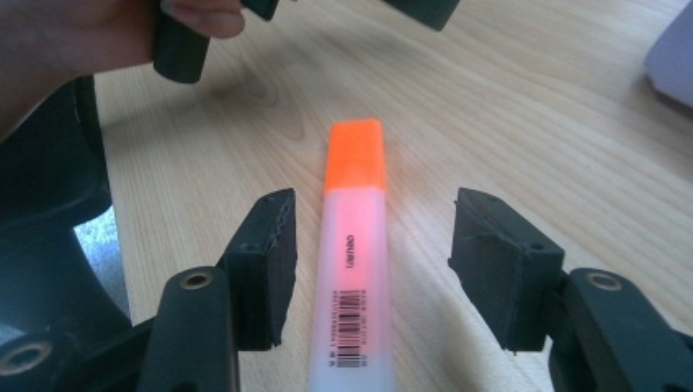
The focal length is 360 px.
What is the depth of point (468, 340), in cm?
11.3
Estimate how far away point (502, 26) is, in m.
0.218
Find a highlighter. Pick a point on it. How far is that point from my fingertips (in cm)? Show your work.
Where the fingertips would meet: pixel (373, 216), depth: about 11.2 cm
Highlighter: pixel (352, 270), depth: about 11.7 cm
Forward = object depth - fingertip depth = 11.7 - 11.2 = 0.5 cm
Right of the fingertips: about -0.7 cm
Down from the fingertips: about 1.8 cm
Total distance = sqrt(forward^2 + right^2 + down^2) = sqrt(0.5^2 + (-0.7)^2 + 1.8^2) = 2.0 cm
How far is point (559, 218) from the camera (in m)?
0.133
